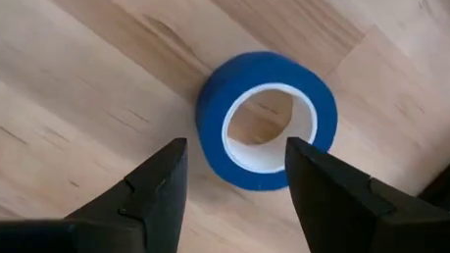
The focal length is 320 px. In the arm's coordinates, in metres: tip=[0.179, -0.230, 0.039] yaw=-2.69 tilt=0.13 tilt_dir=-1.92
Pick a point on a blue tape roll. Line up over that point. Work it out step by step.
Blue tape roll: at (267, 119)
Where the gripper would land: (229, 123)
Gap right in the picture ≈ 0.023 m
Gap up in the picture ≈ -0.008 m
Picture right, in the arm's axes = (cos(yaw), sin(yaw)) = (cos(-2.69), sin(-2.69)) = (-0.900, -0.436)
Picture up, in the arm's axes = (-sin(yaw), cos(yaw)) = (0.436, -0.900)
Move = gap right · picture right + gap up · picture up = 0.023 · (-0.900, -0.436) + (-0.008) · (0.436, -0.900) = (-0.024, -0.003) m
Goal = tip + move = (0.179, -0.230) + (-0.024, -0.003) = (0.155, -0.233) m
Length of the move = √((-0.024)² + (-0.003)²) = 0.024 m
Lined up already (within 0.02 m)? 0.024 ≥ 0.02, so no
